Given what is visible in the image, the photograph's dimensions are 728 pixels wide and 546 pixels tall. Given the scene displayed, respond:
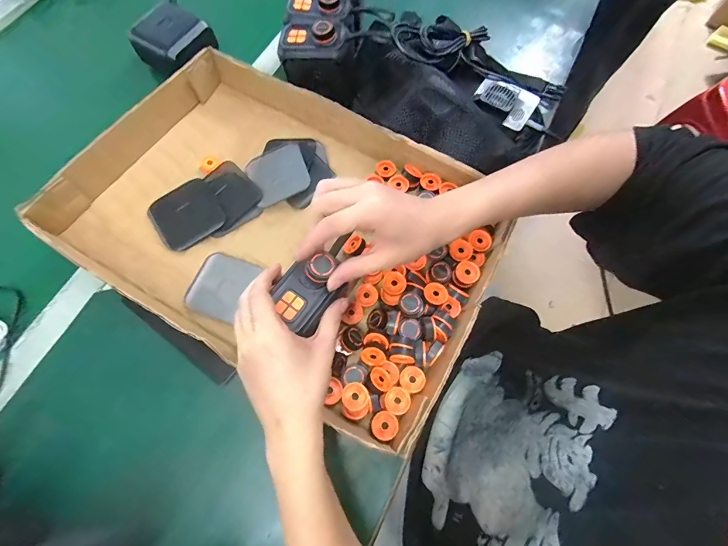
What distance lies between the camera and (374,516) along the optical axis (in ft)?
1.129

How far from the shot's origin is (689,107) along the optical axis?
101.5cm

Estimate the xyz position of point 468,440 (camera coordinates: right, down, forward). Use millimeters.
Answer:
(123, 197, 416)

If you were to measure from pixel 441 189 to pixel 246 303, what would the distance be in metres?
0.271

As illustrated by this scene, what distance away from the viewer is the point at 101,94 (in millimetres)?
752

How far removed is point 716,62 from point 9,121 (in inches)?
100.88

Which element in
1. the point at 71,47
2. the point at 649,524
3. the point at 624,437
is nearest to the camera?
the point at 649,524

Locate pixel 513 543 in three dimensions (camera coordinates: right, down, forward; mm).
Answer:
(125, 227, 297)

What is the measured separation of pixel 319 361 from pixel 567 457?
0.209m

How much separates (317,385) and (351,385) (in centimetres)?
7.0

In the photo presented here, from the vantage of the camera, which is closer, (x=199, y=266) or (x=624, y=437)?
(x=624, y=437)

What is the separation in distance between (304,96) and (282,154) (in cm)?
8.4

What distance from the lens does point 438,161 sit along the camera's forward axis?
16.62 inches

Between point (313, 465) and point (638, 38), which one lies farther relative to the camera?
point (638, 38)

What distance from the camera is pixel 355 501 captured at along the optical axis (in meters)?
0.350

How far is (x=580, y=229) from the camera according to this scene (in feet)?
1.313

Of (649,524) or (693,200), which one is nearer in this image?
(649,524)

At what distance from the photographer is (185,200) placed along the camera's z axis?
0.419 metres

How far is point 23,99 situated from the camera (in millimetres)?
671

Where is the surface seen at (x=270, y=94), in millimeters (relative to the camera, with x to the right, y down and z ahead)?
(-128, -243, 471)

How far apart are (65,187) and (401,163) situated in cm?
39.2

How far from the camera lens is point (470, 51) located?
1.610ft

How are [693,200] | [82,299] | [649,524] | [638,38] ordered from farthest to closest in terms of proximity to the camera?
[638,38] → [82,299] → [693,200] → [649,524]
